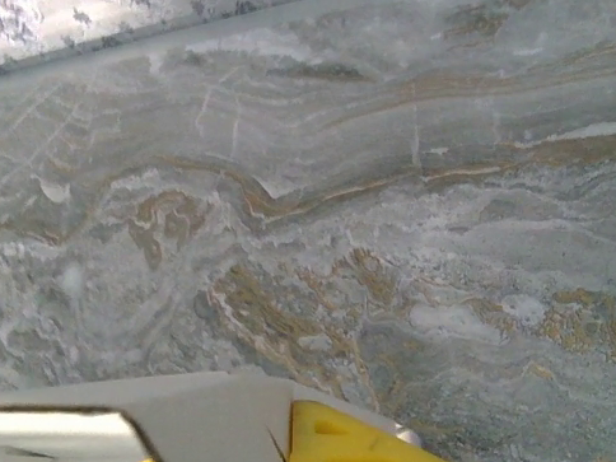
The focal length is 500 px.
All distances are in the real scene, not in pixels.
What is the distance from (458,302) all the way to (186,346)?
0.452ft

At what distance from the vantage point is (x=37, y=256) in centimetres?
30.9

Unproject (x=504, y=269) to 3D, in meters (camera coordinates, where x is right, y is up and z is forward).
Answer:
(0.088, -0.017, 0.227)

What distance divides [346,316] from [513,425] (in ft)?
0.274

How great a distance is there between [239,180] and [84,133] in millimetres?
134

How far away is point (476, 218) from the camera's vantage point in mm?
240

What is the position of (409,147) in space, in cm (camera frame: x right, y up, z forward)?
(5.2, 4.4, 26.4)

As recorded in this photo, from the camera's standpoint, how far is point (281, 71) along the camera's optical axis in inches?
12.12

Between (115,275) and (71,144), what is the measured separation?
0.372ft

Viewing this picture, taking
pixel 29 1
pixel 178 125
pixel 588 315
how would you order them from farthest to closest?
pixel 29 1, pixel 178 125, pixel 588 315

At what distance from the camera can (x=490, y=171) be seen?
0.808 feet

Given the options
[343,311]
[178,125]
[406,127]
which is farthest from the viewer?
[178,125]

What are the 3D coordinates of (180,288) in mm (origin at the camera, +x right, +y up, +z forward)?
(-71, -32, 271)

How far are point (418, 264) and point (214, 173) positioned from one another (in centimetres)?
13.0

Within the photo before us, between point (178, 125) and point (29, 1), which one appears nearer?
point (178, 125)

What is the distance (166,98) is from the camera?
0.328m

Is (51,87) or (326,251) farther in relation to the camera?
(51,87)

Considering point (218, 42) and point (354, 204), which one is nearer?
point (354, 204)

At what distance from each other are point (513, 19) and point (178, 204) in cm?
21.2

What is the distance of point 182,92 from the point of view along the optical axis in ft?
1.069

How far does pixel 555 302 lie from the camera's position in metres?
0.216

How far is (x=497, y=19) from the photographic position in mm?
278

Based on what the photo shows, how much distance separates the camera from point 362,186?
0.263m
